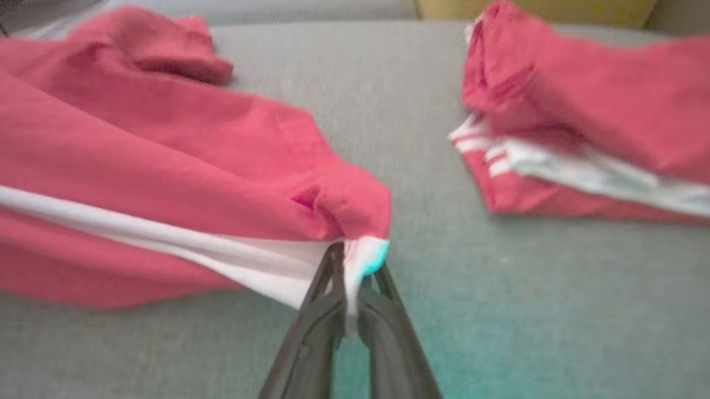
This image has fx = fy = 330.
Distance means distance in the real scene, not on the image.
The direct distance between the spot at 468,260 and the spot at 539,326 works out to 4cm.
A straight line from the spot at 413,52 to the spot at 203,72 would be 16cm long.
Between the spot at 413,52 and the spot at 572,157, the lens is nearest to the spot at 572,157.
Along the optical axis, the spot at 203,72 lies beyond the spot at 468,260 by 9cm.
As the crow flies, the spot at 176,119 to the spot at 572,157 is 20cm.
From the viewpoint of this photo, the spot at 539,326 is 12cm away.
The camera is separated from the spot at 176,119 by 18cm.
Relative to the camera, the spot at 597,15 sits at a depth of 47cm.
